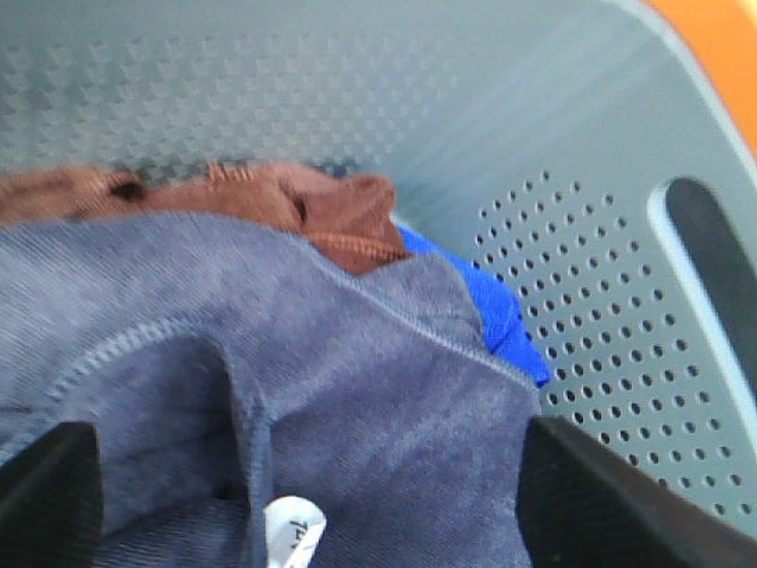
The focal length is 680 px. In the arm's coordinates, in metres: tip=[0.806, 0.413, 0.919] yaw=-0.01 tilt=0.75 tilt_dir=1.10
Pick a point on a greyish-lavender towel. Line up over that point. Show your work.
Greyish-lavender towel: pixel (216, 404)
Spot straight below the gripper: (162, 479)
Error right in the picture ~ 0.013 m
Error up in the picture ~ 0.024 m
Picture right, in the arm's axes = (cos(yaw), sin(yaw)) = (cos(-0.01), sin(-0.01)) = (1.000, -0.010)
Picture up, in the arm's axes = (-sin(yaw), cos(yaw)) = (0.010, 1.000)
Move = error right * picture right + error up * picture up = 0.013 * (1.000, -0.010) + 0.024 * (0.010, 1.000) = (0.013, 0.024) m
Target = tip + move = (0.806, 0.413) + (0.013, 0.024) = (0.819, 0.437) m
Length of the move = sqrt(0.013**2 + 0.024**2) = 0.027 m
Lined up before the move (within 0.02 m)? 0.027 >= 0.02, so no
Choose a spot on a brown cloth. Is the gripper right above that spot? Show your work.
Brown cloth: pixel (272, 199)
Spot straight below the gripper: (162, 479)
Error right in the picture ~ 0.034 m
Error up in the picture ~ 0.104 m
Picture right, in the arm's axes = (cos(yaw), sin(yaw)) = (cos(-0.01), sin(-0.01)) = (1.000, -0.010)
Picture up, in the arm's axes = (-sin(yaw), cos(yaw)) = (0.010, 1.000)
Move = error right * picture right + error up * picture up = 0.034 * (1.000, -0.010) + 0.104 * (0.010, 1.000) = (0.035, 0.104) m
Target = tip + move = (0.806, 0.413) + (0.035, 0.104) = (0.841, 0.517) m
Length of the move = sqrt(0.035**2 + 0.104**2) = 0.110 m
Lined up (within 0.02 m)? 0.110 >= 0.02, so no
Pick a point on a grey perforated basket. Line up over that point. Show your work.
Grey perforated basket: pixel (590, 334)
Spot straight below the gripper: (162, 479)
Error right in the picture ~ 0.176 m
Error up in the picture ~ 0.064 m
Picture right, in the arm's axes = (cos(yaw), sin(yaw)) = (cos(-0.01), sin(-0.01)) = (1.000, -0.010)
Picture up, in the arm's axes = (-sin(yaw), cos(yaw)) = (0.010, 1.000)
Move = error right * picture right + error up * picture up = 0.176 * (1.000, -0.010) + 0.064 * (0.010, 1.000) = (0.177, 0.062) m
Target = tip + move = (0.806, 0.413) + (0.177, 0.062) = (0.983, 0.475) m
Length of the move = sqrt(0.177**2 + 0.062**2) = 0.188 m
Lined up before the move (within 0.02 m)? 0.188 >= 0.02, so no
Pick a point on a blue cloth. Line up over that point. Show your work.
Blue cloth: pixel (500, 320)
Spot straight below the gripper: (162, 479)
Error right in the picture ~ 0.156 m
Error up in the picture ~ 0.076 m
Picture right, in the arm's axes = (cos(yaw), sin(yaw)) = (cos(-0.01), sin(-0.01)) = (1.000, -0.010)
Picture up, in the arm's axes = (-sin(yaw), cos(yaw)) = (0.010, 1.000)
Move = error right * picture right + error up * picture up = 0.156 * (1.000, -0.010) + 0.076 * (0.010, 1.000) = (0.157, 0.074) m
Target = tip + move = (0.806, 0.413) + (0.157, 0.074) = (0.963, 0.487) m
Length of the move = sqrt(0.157**2 + 0.074**2) = 0.174 m
Lined up before the move (within 0.02 m)? 0.174 >= 0.02, so no
